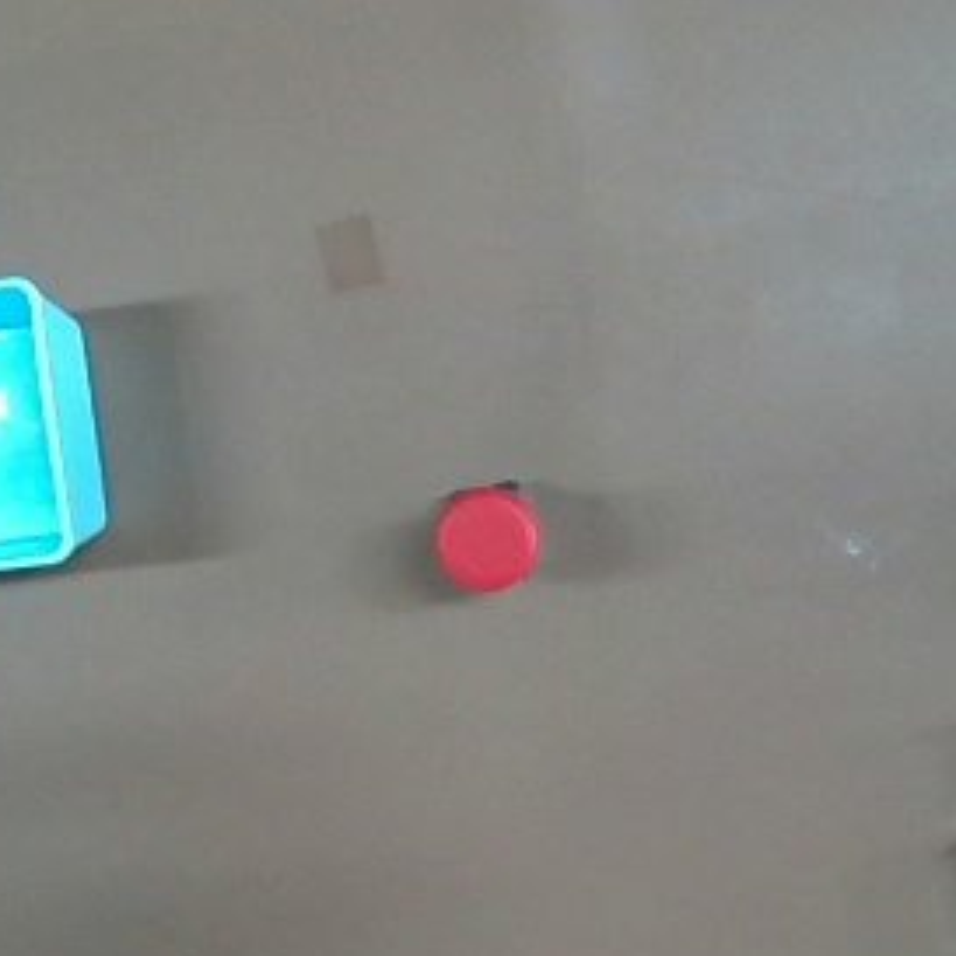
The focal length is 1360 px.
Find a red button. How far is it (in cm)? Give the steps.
Pixel: (492, 537)
Endpoints: (435, 539), (537, 539)
Span in the image = 537 − 435 = 102 px
Physical span ≈ 3.8 cm
Depth = focal length × physical span / span in the image = 1360 × 3.8 / 102 = 50.7 cm
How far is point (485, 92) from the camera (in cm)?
56.4
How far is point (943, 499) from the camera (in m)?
0.572
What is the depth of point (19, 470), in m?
0.584
